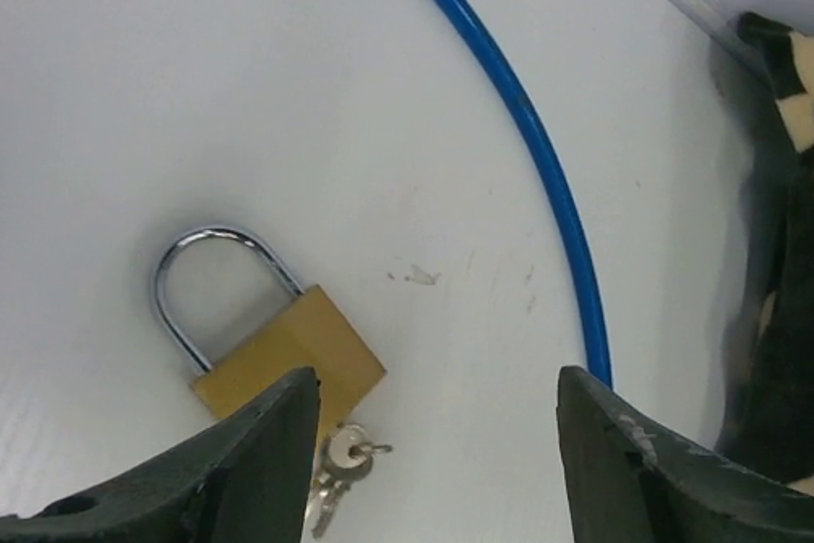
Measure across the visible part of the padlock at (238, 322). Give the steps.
Physical span ≈ 9.9 cm
Endpoints: (166, 250), (340, 424)
Apparent span = √((340 − 166)² + (424 − 250)²) = 246 px
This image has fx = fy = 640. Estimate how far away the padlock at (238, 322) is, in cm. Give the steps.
Distance = focal length × physical span ÷ apparent span = 640 × 9.9 ÷ 246 = 25.8 cm
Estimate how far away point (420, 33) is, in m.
0.329
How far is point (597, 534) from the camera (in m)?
0.109
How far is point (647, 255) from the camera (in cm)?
39.6
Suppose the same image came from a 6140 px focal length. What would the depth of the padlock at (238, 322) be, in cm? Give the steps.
Distance = focal length × physical span ÷ apparent span = 6140 × 9.9 ÷ 246 = 247.1 cm
